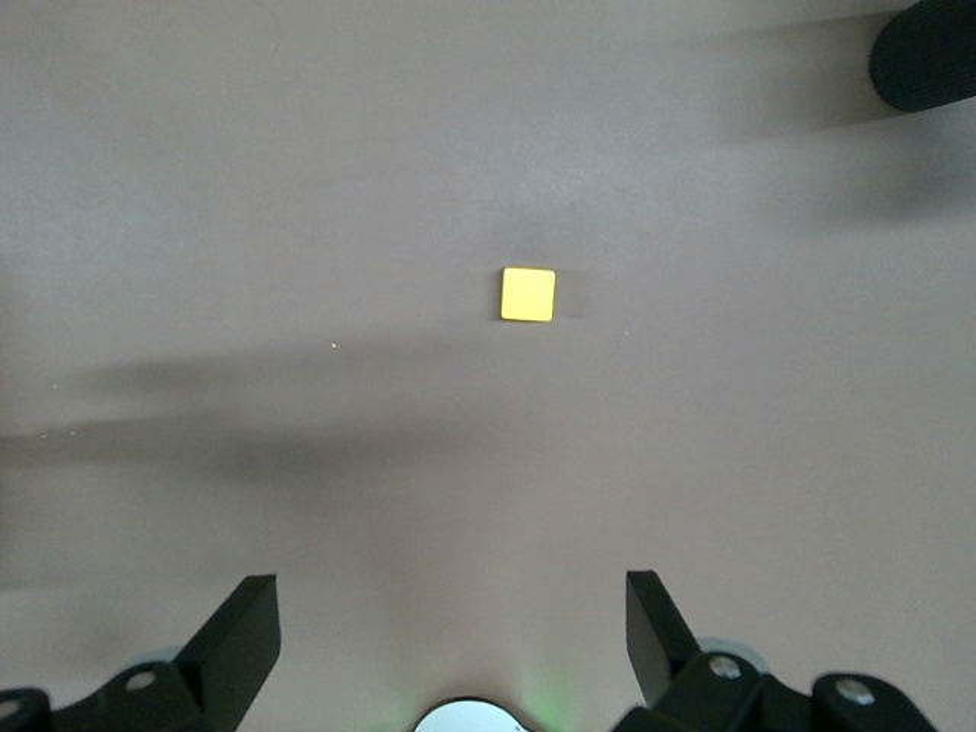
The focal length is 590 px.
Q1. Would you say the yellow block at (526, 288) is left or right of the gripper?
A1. right

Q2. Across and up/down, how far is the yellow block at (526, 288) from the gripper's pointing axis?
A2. 0.049m to the right; 0.088m up

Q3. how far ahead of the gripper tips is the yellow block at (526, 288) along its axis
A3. 0.421m

